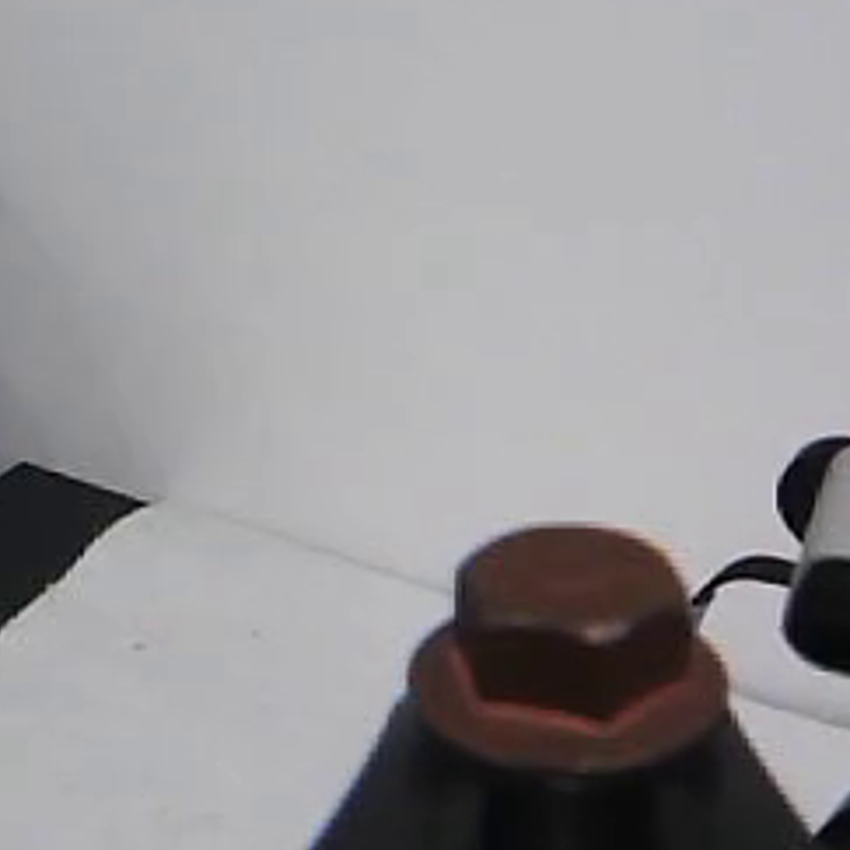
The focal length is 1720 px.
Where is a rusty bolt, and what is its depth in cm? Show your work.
Pixel: (575, 666)
Edge pixels: (426, 720), (687, 600)
Size in the image = √((687 − 426)² + (720 − 600)²) = 287 px
Real size ≈ 1.7 cm
Distance = focal length × real size ÷ size in the image = 1720 × 1.7 ÷ 287 = 10.2 cm
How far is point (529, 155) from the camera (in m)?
0.711
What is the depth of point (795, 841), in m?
0.094
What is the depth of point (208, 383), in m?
0.809
